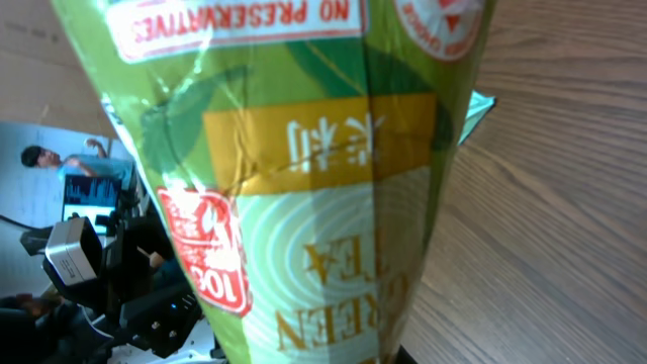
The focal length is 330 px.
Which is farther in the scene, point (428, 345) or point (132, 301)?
point (428, 345)

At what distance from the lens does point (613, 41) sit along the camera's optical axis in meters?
0.276

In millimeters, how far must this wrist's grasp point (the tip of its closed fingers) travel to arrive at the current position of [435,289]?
334

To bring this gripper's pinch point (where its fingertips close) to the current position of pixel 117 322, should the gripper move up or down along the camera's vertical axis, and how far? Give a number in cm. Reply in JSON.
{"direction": "down", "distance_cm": 8.6}

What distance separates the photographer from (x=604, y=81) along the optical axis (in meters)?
0.277

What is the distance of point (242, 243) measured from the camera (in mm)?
57

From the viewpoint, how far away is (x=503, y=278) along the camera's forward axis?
0.325 metres

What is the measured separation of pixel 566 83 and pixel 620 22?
0.183 ft

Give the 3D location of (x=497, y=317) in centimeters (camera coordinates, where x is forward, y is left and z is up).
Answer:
(32.5, -17.7, -13.7)

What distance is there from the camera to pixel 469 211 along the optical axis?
362 millimetres

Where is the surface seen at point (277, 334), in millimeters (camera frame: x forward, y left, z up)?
(60, 8, -28)

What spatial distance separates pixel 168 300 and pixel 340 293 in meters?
0.263

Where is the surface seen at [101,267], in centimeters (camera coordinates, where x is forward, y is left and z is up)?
(29.9, 20.1, -8.0)

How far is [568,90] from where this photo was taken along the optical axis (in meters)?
0.298

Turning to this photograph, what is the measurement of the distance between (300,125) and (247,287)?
1.21 inches

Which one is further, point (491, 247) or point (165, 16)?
point (491, 247)

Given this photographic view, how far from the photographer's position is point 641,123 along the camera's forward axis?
0.256 metres

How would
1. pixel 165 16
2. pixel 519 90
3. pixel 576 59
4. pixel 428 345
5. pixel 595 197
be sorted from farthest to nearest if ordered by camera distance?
pixel 428 345, pixel 519 90, pixel 576 59, pixel 595 197, pixel 165 16

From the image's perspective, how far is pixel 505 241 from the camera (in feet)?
1.073

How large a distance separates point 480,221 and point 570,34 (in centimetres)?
19.6

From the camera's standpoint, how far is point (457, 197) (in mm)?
377

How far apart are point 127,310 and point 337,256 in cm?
27.1

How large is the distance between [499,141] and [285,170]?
1.156 ft

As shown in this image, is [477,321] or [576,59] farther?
[477,321]

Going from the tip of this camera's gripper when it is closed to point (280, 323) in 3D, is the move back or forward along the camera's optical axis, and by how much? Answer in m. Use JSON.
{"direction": "back", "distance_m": 0.035}

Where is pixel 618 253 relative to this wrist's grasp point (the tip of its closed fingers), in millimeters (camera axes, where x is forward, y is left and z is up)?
(162, -236, -23)

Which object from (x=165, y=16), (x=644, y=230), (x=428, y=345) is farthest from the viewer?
(x=428, y=345)
